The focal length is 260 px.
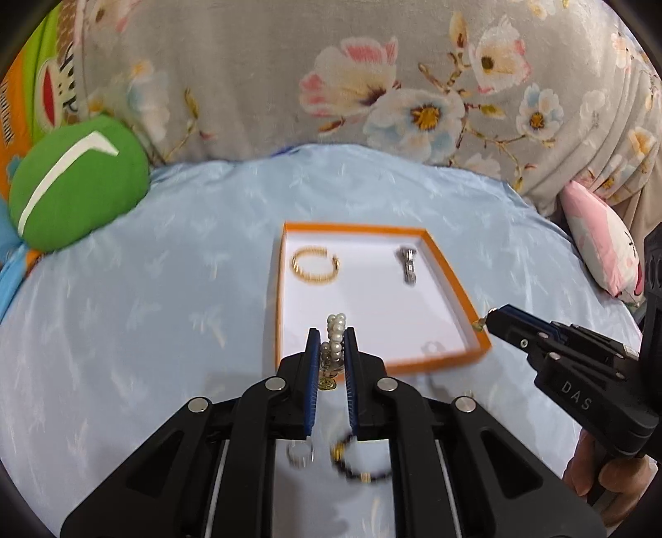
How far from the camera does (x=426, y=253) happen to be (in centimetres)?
35.3

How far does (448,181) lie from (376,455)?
53.0 centimetres

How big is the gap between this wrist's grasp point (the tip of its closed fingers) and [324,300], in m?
0.15

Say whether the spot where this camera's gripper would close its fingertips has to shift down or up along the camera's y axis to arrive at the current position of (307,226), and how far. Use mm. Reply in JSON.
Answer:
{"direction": "up", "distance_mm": 92}

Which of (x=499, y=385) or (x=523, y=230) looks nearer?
(x=499, y=385)

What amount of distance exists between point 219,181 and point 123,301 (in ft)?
0.92

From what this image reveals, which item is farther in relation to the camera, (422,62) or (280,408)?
(422,62)

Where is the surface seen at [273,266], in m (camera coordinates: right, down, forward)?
(-0.071, -0.003, 0.308)

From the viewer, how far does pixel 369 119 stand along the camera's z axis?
45.2 cm

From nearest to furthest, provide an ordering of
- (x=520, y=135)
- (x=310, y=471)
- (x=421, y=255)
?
(x=310, y=471)
(x=421, y=255)
(x=520, y=135)

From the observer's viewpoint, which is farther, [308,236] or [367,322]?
[308,236]

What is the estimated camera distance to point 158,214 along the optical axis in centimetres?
35.4

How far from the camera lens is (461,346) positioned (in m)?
0.25

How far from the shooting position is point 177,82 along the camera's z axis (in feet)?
1.05

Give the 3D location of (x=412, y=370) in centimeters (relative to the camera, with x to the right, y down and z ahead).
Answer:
(7.4, 9.2, 21.0)

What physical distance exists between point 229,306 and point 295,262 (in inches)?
3.91

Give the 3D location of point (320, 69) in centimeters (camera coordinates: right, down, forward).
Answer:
(-2.0, -36.1, 35.7)

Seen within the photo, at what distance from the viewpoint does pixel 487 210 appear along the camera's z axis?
45.2 cm

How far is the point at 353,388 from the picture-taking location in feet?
0.25

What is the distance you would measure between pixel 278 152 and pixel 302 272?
13.14 inches

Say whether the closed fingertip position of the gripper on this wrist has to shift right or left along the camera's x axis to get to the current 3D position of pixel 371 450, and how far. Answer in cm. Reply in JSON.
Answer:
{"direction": "right", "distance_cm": 3.3}

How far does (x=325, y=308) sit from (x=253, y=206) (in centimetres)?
22.1

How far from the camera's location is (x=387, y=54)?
32.9 cm

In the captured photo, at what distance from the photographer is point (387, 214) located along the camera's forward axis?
1.402 ft

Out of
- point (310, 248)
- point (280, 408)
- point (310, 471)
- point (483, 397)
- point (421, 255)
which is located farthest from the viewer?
point (421, 255)

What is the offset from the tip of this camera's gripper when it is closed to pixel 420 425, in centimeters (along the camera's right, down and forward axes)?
(2.3, 0.5, -7.7)

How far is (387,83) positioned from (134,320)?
0.55 meters
